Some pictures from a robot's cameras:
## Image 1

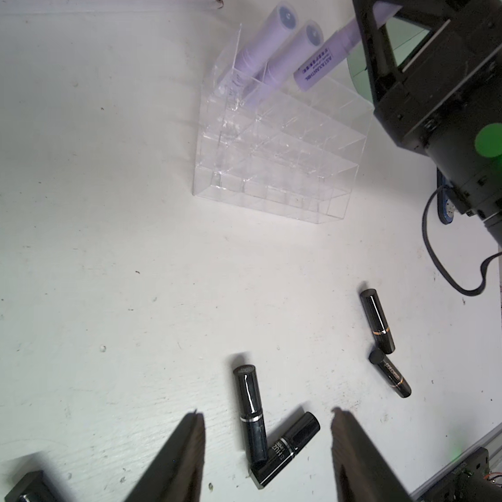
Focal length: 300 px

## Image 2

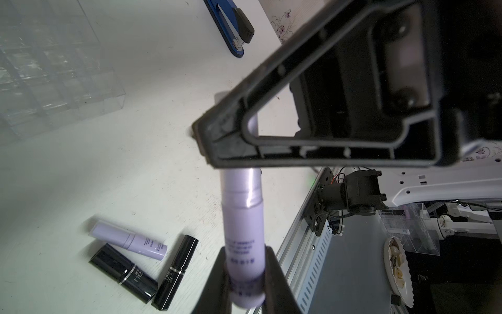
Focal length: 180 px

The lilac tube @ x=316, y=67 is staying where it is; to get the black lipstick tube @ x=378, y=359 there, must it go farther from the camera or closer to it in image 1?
closer
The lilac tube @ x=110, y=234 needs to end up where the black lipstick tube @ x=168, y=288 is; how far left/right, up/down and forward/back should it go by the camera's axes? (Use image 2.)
56 mm to the right, 66 mm down, 15 mm forward
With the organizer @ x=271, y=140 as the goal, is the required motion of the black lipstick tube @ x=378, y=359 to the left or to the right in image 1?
left
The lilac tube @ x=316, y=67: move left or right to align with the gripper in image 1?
left
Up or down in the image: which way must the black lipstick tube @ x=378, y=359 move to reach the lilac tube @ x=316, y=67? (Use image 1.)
up
